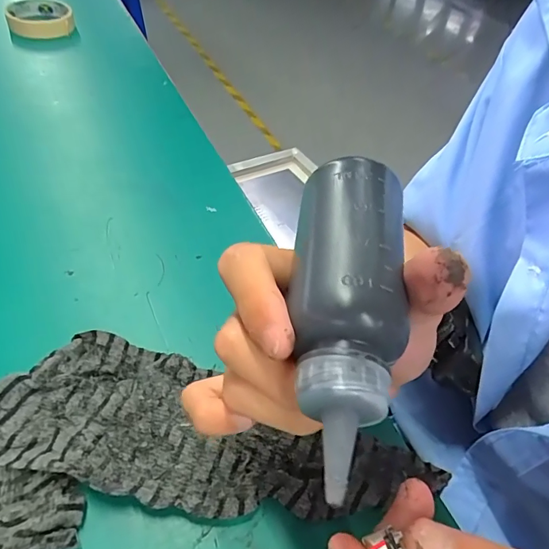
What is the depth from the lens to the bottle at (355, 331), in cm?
15.3
